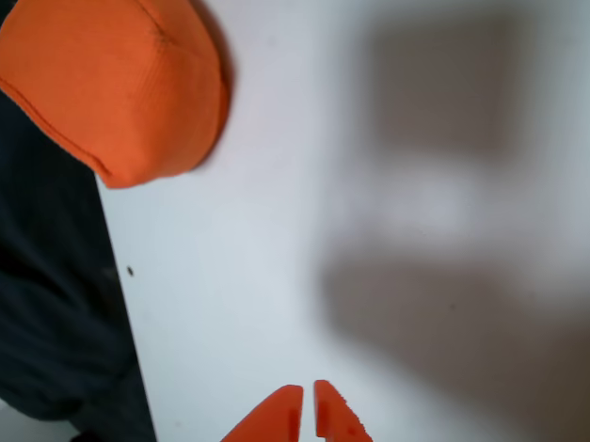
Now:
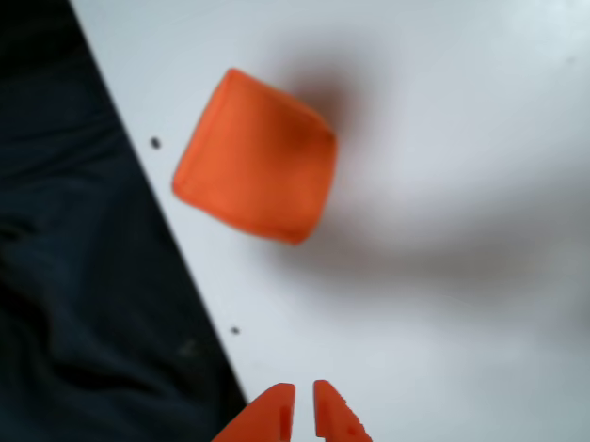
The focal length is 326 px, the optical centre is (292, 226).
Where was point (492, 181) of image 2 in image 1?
[449, 252]
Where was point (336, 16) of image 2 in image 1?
out of view
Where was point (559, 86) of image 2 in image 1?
out of view
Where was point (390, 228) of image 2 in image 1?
[304, 257]
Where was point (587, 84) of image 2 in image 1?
out of view
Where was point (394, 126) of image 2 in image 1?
[343, 118]
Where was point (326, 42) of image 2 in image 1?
out of view
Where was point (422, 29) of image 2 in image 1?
out of view
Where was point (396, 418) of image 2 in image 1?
out of view
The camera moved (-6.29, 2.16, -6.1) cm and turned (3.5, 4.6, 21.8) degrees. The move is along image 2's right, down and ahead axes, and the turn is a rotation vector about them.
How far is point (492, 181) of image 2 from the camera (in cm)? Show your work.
In image 1: (449, 252)
Lens distortion: small
With the camera's turn undone = (449, 252) rotated by (-3.5, -4.6, -21.8) degrees = (421, 217)
Shift in x = 421 - 492 = -71 px
Pixels from centre = 421 - 292 = 129 px
Depth = (focal length * move right - pixels from centre * move ahead) / shift = (326 * (-6.29) - 129 * (-6.1)) / (-71) = (-2050.54 - (-786.9)) / (-71) = -1263.64 / (-71) = 17.8 cm
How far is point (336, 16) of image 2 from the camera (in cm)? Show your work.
In image 1: out of view, so can't triangulate
Depth by eye: about 16.5 cm
